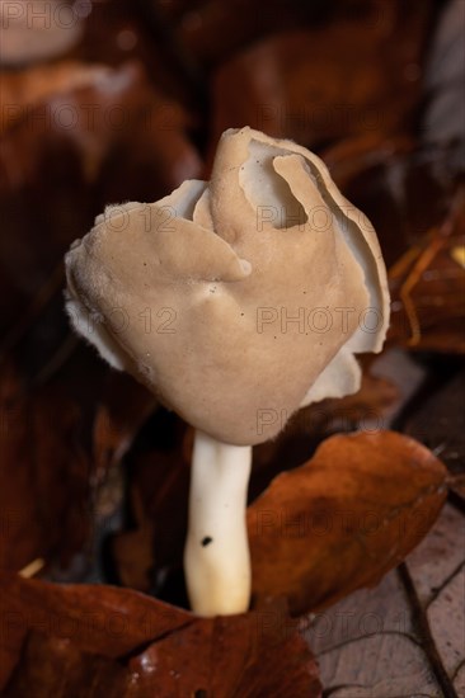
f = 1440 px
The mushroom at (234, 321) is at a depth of 21.6 cm.
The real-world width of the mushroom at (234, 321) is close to 4.8 cm.
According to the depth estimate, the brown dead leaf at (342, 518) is 26.1 cm from the camera.
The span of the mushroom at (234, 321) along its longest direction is 7.4 cm.
